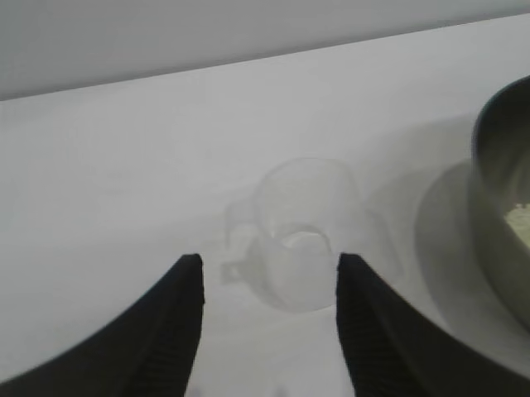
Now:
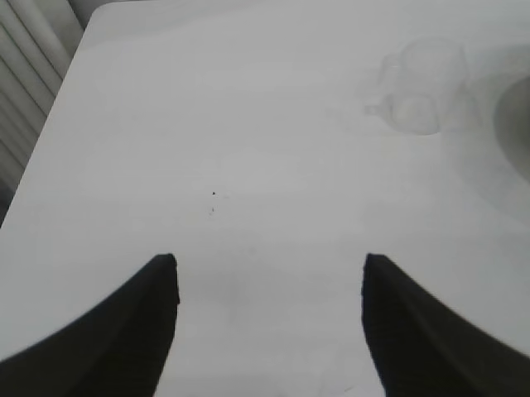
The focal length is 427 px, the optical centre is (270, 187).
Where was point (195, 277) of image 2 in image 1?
out of view
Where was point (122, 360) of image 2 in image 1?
on the gripper
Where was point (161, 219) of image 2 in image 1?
out of view
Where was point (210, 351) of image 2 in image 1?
out of view
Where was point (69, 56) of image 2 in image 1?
out of view
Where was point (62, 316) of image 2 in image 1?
out of view
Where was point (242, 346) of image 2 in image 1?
out of view
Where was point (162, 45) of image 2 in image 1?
out of view
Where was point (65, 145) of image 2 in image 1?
out of view
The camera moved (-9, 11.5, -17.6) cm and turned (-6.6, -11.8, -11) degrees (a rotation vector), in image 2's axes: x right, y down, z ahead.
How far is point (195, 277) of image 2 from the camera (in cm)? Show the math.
Match in image 1: out of view, so can't triangulate
Depth by eye ≈ 36.6 cm
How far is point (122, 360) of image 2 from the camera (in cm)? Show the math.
Match in image 1: it moves with the camera, so can't triangulate
Depth by eye ≈ 8.2 cm
